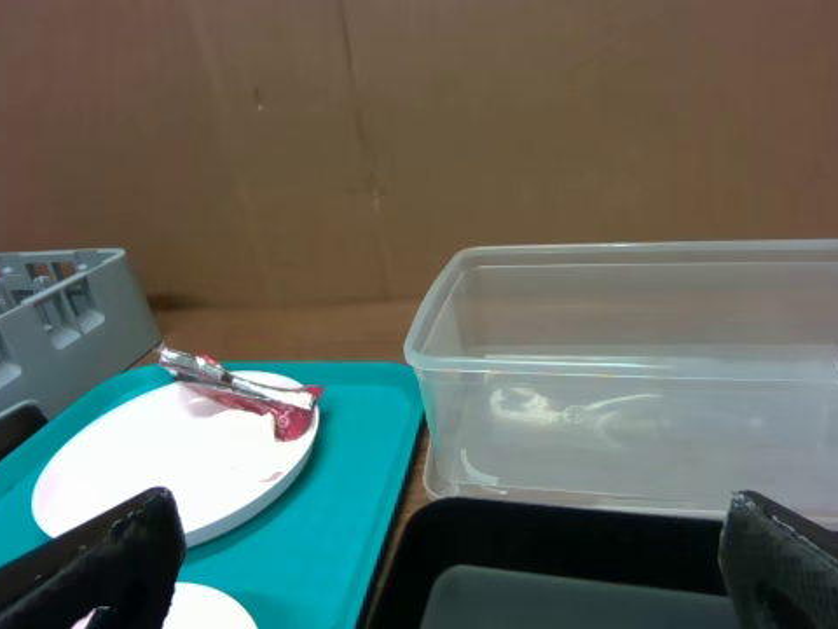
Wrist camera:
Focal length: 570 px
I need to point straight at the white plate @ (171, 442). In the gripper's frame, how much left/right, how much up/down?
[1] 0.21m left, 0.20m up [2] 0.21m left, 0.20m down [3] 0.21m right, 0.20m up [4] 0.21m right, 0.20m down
[2] 0.21m left, 0.20m down

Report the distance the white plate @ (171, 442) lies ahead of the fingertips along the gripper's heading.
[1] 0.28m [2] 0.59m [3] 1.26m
[1] 0.28m

